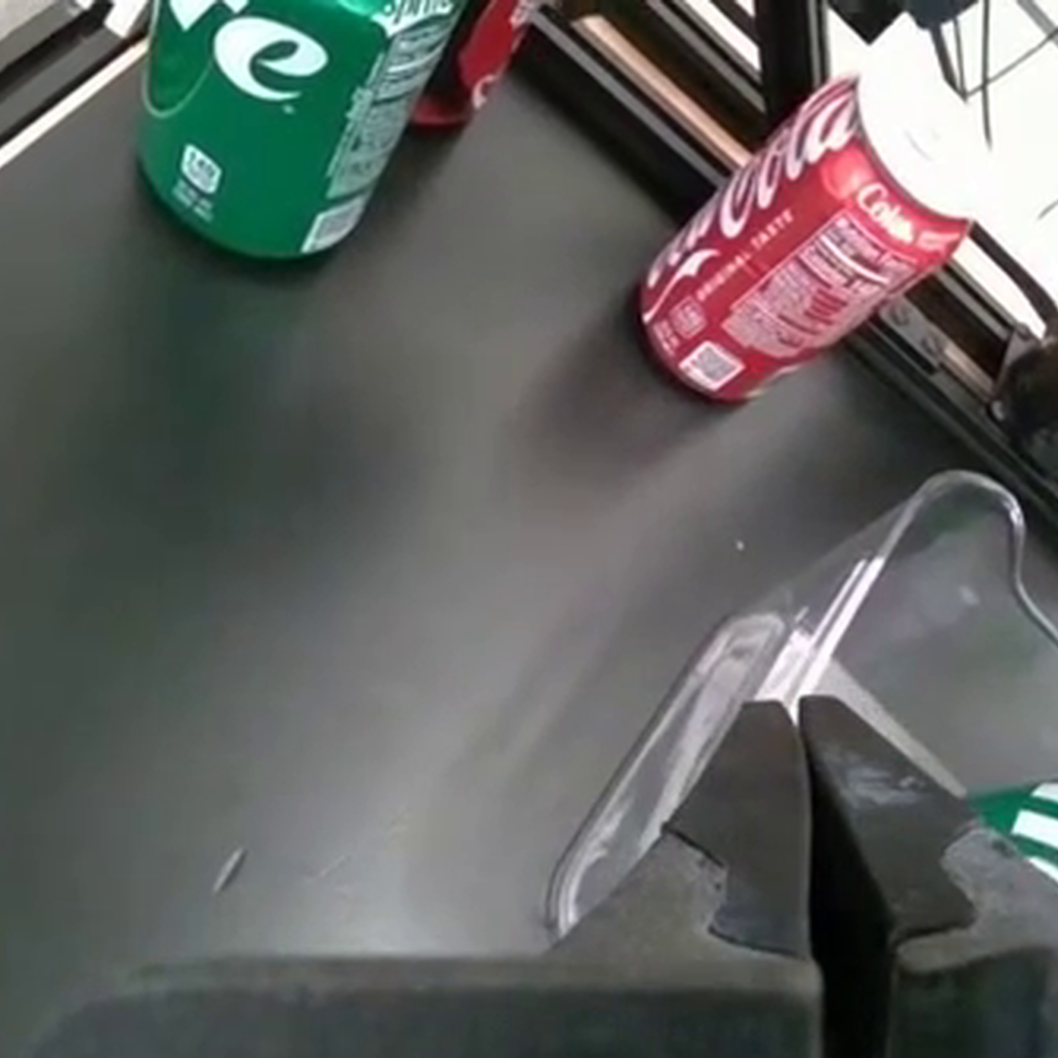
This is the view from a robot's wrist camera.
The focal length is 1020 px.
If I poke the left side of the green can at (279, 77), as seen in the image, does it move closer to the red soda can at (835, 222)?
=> yes
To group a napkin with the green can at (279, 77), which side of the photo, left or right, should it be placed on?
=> left
